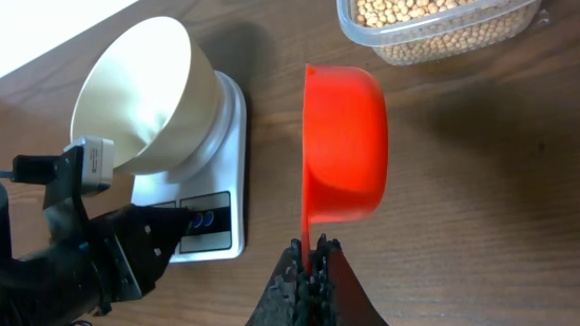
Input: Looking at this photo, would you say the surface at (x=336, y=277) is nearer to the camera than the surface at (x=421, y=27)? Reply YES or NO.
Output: YES
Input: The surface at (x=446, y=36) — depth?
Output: 0.244m
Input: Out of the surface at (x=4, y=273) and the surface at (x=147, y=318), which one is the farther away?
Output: the surface at (x=147, y=318)
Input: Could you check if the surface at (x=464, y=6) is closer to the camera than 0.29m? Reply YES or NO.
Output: YES
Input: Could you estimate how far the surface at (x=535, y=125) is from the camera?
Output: 0.241m
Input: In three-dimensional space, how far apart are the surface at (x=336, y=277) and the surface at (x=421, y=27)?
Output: 0.215m
